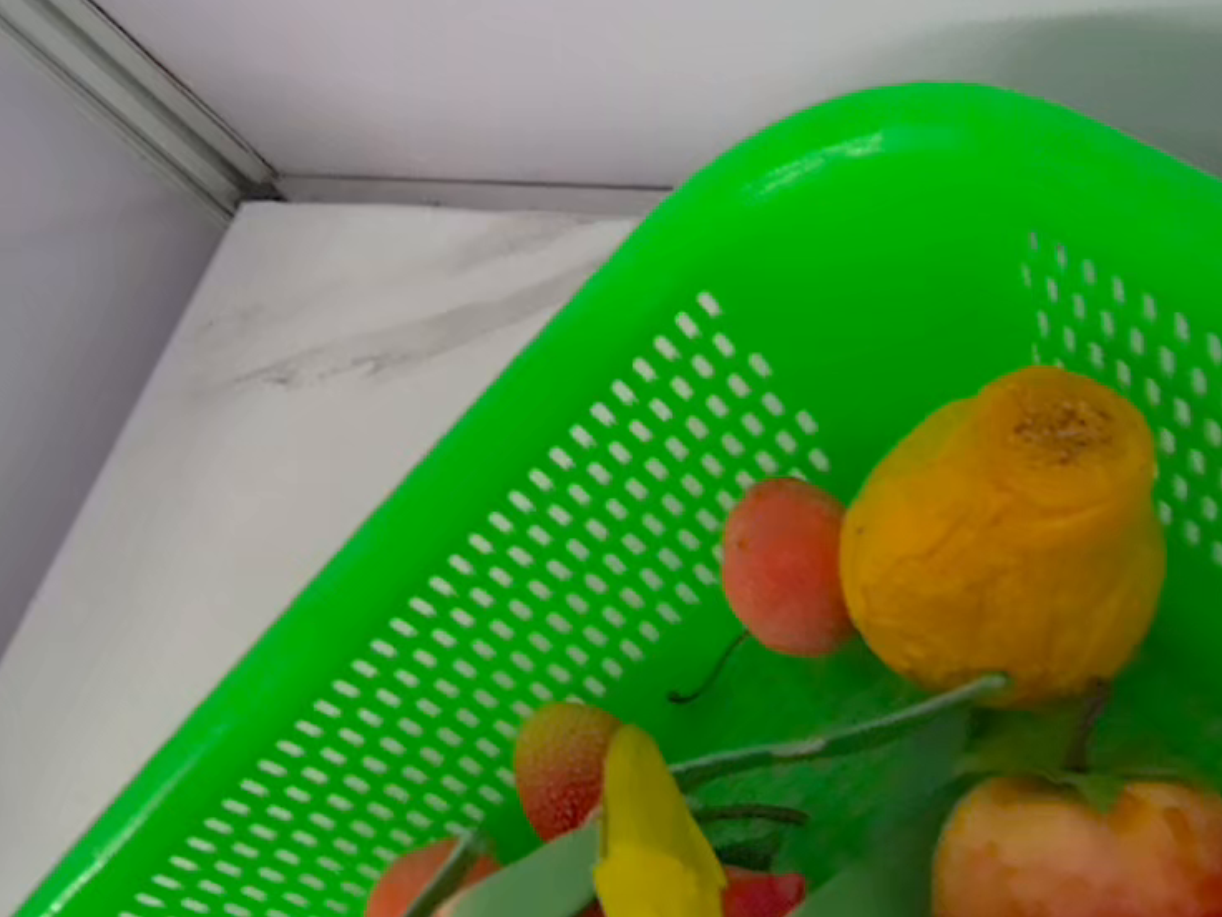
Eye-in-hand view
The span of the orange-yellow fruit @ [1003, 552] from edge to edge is 6 centimetres.
